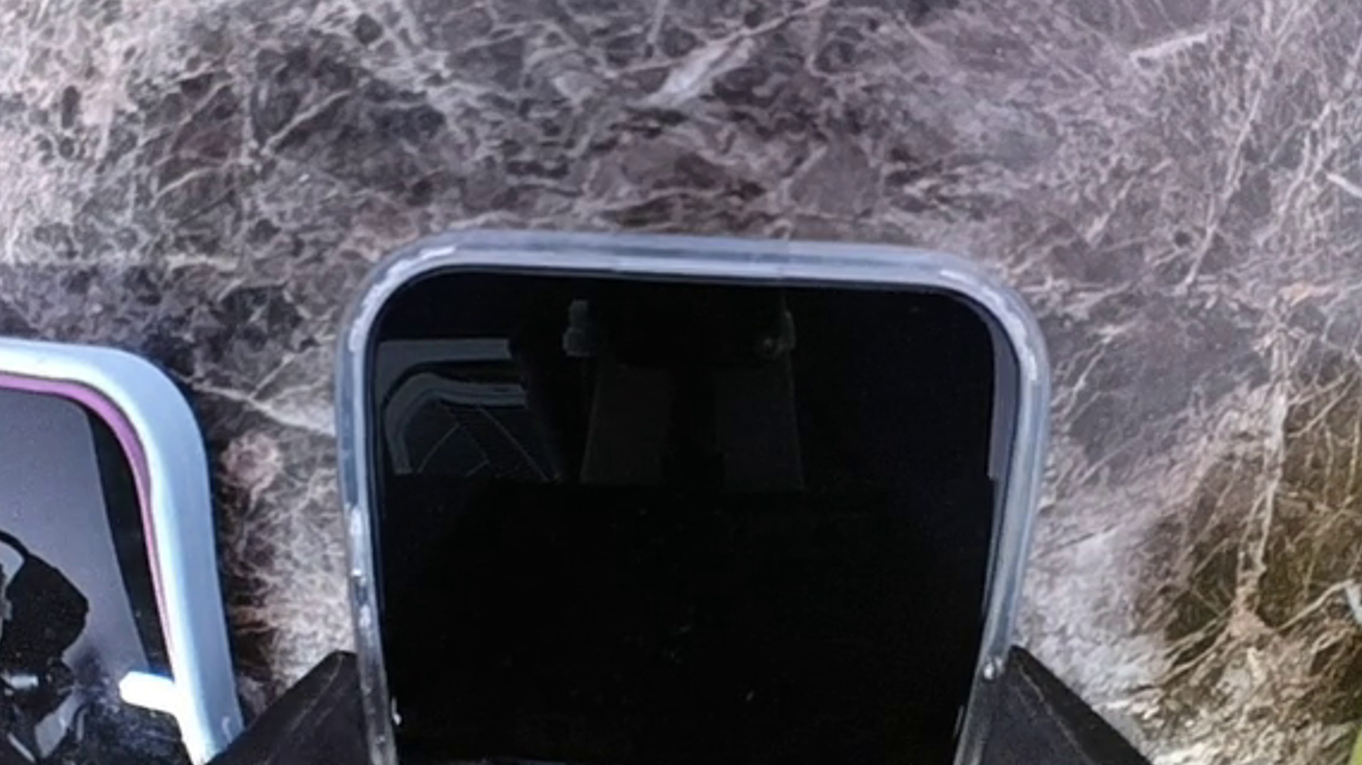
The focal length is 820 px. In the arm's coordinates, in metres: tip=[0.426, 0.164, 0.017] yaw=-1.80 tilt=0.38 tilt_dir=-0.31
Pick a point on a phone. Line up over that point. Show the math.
Phone: pixel (689, 498)
Spot straight below the gripper: (674, 702)
Error right in the picture: about 0.002 m
Error up in the picture: about 0.029 m
Picture right, in the arm's axes = (cos(yaw), sin(yaw)) = (cos(-1.80), sin(-1.80)) = (-0.227, -0.974)
Picture up, in the arm's axes = (-sin(yaw), cos(yaw)) = (0.974, -0.227)
Move = error right * picture right + error up * picture up = 0.002 * (-0.227, -0.974) + 0.029 * (0.974, -0.227) = (0.028, -0.009) m
Goal = tip + move = (0.426, 0.164) + (0.028, -0.009) = (0.454, 0.155) m
Length of the move = sqrt(0.028^2 + (-0.009)^2) = 0.029 m
Lined up before moving (within 0.02 m)? 0.029 >= 0.02, so no
